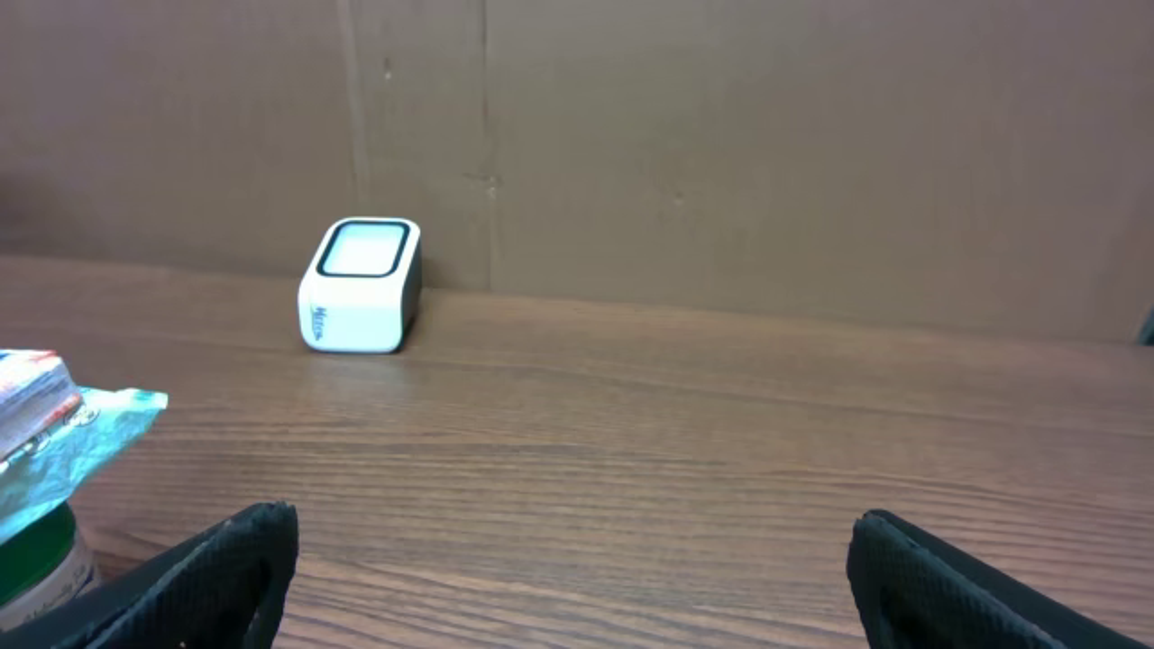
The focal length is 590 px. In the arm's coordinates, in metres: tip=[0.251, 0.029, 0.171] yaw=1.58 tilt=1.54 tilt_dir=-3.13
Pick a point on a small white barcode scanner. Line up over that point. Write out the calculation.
Small white barcode scanner: pixel (357, 294)
Where the gripper would land: below the picture
Error right in the picture ≈ -0.181 m
Error up in the picture ≈ 0.381 m
Picture right, in the arm's axes = (cos(yaw), sin(yaw)) = (cos(1.58), sin(1.58)) = (-0.009, 1.000)
Picture up, in the arm's axes = (-sin(yaw), cos(yaw)) = (-1.000, -0.009)
Move = error right * picture right + error up * picture up = -0.181 * (-0.009, 1.000) + 0.381 * (-1.000, -0.009) = (-0.379, -0.184) m
New position = tip + move = (0.251, 0.029) + (-0.379, -0.184) = (-0.128, -0.155) m
Length of the move = sqrt((-0.379)^2 + (-0.184)^2) = 0.421 m
Lined up before the move (within 0.02 m)? 0.421 >= 0.02, so no
